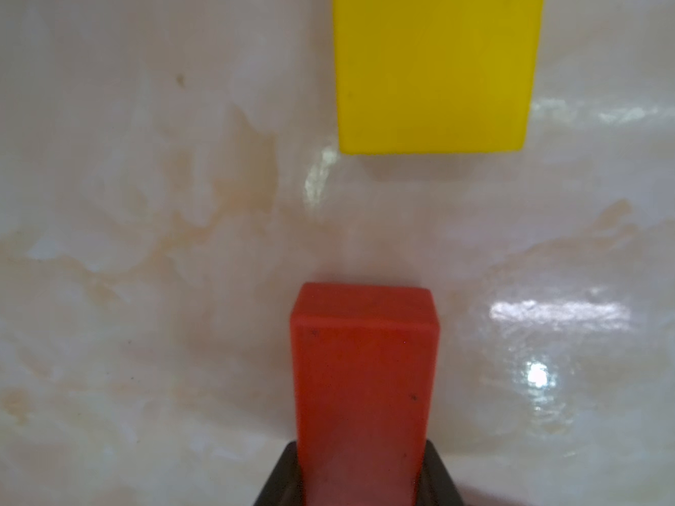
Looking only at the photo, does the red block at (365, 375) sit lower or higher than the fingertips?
Higher
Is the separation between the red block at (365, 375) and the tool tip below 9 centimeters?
Yes
